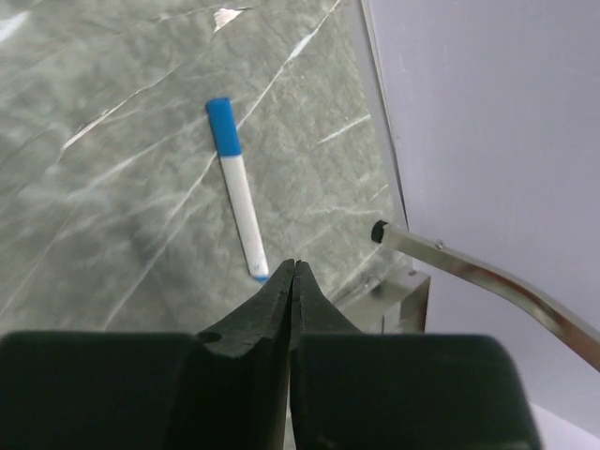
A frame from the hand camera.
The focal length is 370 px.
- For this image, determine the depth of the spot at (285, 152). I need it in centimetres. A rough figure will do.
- 25 centimetres
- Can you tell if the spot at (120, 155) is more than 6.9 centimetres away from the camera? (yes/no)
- Yes
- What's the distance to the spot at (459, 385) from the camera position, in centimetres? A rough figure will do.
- 3 centimetres
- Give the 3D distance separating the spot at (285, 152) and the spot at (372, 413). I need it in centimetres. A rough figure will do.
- 23 centimetres
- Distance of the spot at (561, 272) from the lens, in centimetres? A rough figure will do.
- 37 centimetres
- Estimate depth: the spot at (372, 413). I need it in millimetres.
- 30 millimetres
